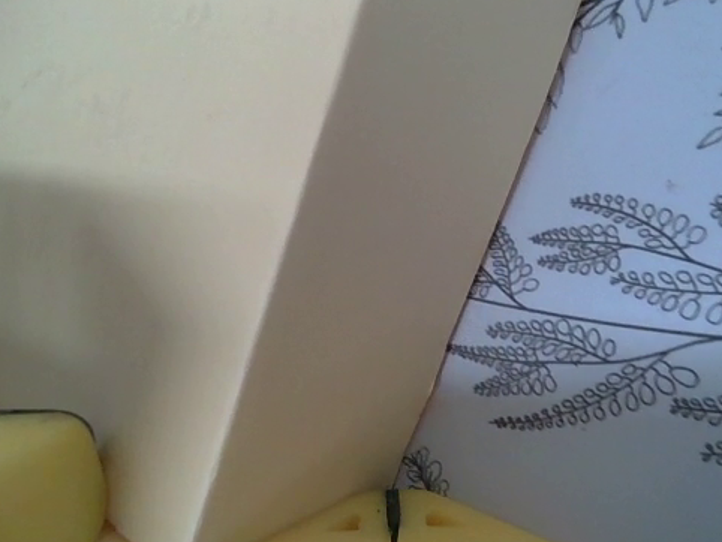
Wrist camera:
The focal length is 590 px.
Input: Measure how much further back point 477,307 is relative to point 435,47.
Output: around 1.0 inches
Input: Which sits further from the lens, point 24,419 or point 538,172?
Output: point 538,172
Input: Along the viewing direction, how far away is point 542,174?
Output: around 3.5 inches
Input: Checking: how far is point 523,225 from my camera right now?
Output: around 3.5 inches
